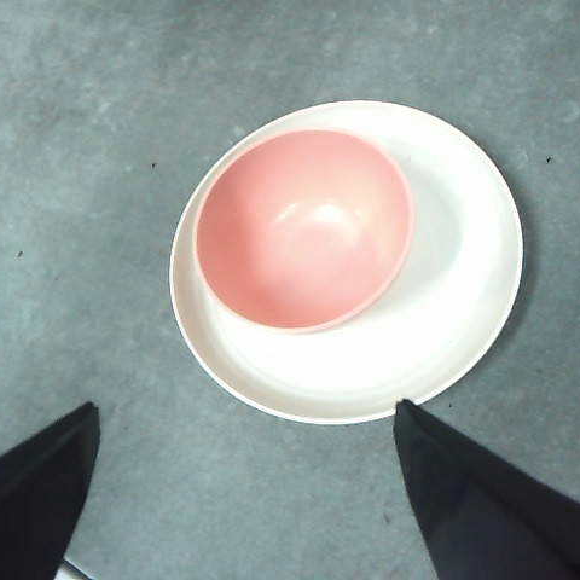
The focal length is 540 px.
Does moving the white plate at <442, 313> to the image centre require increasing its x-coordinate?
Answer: no
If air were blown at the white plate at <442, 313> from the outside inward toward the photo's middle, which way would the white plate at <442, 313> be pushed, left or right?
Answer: left
